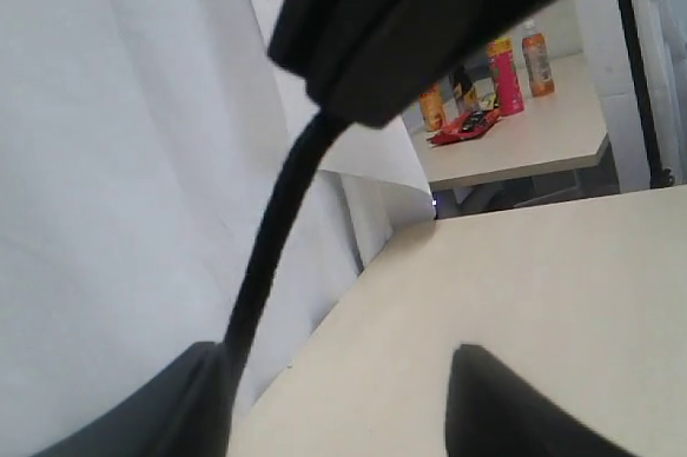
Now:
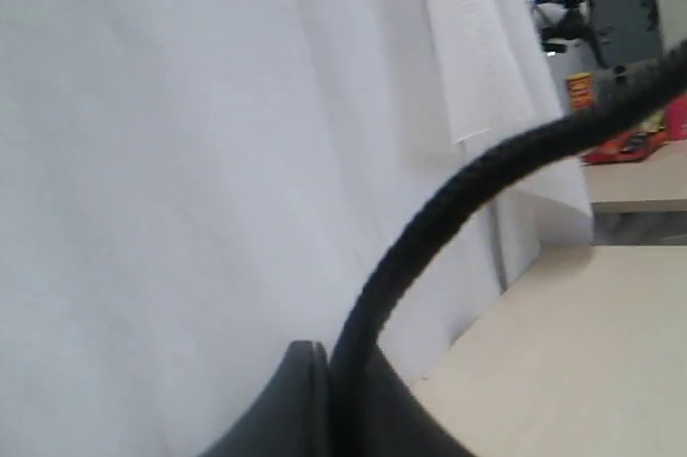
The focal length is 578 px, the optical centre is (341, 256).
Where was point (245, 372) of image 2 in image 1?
[93, 390]
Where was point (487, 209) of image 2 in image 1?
[336, 199]
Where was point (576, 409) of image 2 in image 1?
[420, 371]
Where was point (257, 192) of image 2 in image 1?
[83, 208]
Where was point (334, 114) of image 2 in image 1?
[161, 122]
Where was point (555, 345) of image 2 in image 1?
[404, 316]
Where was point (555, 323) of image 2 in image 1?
[404, 296]
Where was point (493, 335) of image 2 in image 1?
[351, 315]
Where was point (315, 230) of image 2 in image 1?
[154, 239]
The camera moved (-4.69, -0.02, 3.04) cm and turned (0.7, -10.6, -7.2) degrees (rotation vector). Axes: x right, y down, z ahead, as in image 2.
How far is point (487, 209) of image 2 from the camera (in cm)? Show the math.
In image 1: (336, 199)
Lens distortion: small
With the camera's turn undone = (336, 199) rotated by (-0.7, 10.6, 7.2) degrees = (451, 212)
Parallax in x = 451 - 487 = -36 px
Pixels from centre = 451 - 341 = 110 px
Depth = (focal length * move right - pixels from centre * move ahead) / parallax = (578 * (-4.69) - 110 * 3.04) / (-36) = (-2710.82 - 334.4) / (-36) = -3045.22 / (-36) = 84.6 cm
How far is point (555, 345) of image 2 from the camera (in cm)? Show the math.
In image 1: (404, 316)
Lens distortion: small
With the camera's turn undone = (404, 316) rotated by (-0.7, 10.6, 7.2) degrees = (507, 340)
Parallax in x = 507 - 555 = -48 px
Pixels from centre = 507 - 341 = 166 px
Depth = (focal length * move right - pixels from centre * move ahead) / parallax = (578 * (-4.69) - 166 * 3.04) / (-48) = (-2710.82 - 504.64) / (-48) = -3215.46 / (-48) = 67.0 cm
